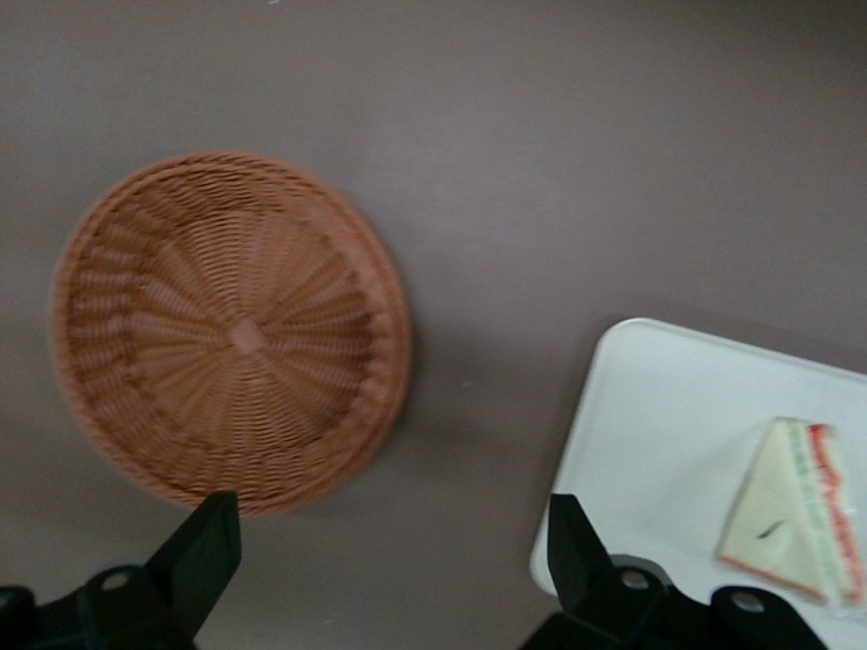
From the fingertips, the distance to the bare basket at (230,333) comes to 34.0 centimeters.
